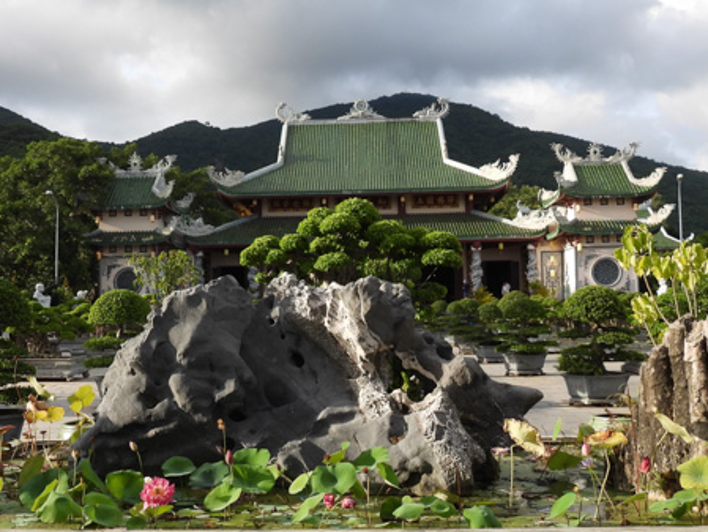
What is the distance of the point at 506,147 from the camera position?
68.5 meters

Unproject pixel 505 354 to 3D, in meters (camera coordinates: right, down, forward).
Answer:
(3.43, 2.02, 17.61)

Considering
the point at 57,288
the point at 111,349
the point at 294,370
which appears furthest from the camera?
the point at 57,288

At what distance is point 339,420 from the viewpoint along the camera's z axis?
4.51 metres

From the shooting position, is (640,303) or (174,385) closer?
(174,385)

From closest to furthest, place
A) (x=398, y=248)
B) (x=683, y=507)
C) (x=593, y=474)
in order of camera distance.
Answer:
1. (x=683, y=507)
2. (x=593, y=474)
3. (x=398, y=248)

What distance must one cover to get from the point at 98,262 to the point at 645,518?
3184 cm

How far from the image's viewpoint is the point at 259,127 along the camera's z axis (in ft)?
243

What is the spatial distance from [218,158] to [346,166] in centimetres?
3277

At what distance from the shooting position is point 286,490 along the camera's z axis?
406cm

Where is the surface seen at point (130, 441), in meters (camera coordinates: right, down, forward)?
(-1.24, 0.97, 4.14)

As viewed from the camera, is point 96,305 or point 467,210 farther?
point 467,210

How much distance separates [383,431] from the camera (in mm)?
4200

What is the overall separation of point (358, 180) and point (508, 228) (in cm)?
654

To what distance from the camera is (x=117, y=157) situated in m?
37.7

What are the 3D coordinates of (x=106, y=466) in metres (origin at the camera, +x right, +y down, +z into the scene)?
(-1.36, 1.10, 4.09)

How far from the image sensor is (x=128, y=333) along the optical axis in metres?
17.0

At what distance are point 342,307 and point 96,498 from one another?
2158 millimetres

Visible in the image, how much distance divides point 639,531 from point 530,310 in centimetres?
1647

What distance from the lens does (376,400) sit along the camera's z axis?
4.54m

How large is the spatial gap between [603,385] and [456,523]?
9267 mm

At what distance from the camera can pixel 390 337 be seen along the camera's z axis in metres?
4.74

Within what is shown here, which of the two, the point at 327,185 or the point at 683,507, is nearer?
the point at 683,507
